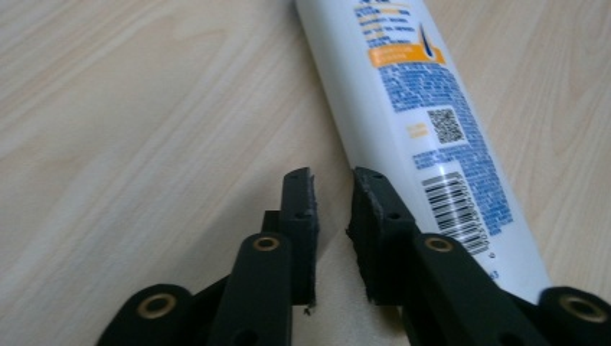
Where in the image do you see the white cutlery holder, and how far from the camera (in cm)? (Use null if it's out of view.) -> null
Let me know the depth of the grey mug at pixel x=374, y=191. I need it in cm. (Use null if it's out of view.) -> null
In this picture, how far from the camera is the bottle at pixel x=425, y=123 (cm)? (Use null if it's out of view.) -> 10.4 centimetres
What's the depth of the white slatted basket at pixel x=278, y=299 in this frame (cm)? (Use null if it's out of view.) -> null
